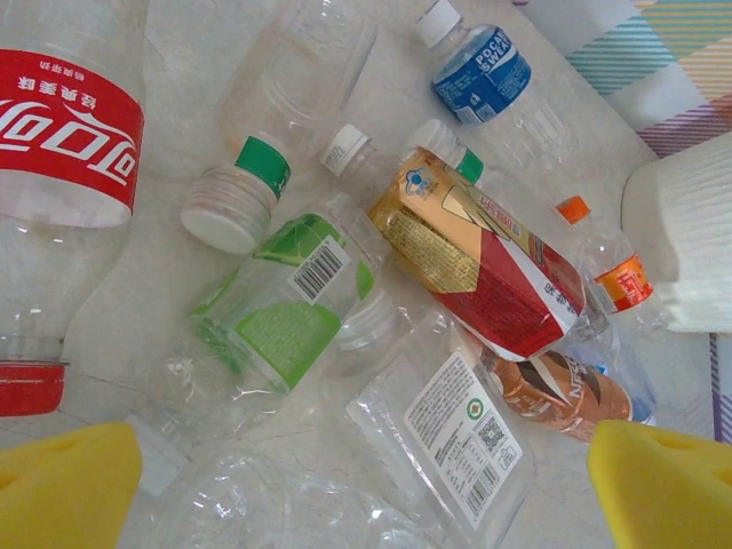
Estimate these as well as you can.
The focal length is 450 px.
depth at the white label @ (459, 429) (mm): 261
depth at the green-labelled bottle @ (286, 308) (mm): 201
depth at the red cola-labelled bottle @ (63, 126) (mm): 158
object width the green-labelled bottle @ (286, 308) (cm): 5.5
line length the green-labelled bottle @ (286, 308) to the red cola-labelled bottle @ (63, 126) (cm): 10.8
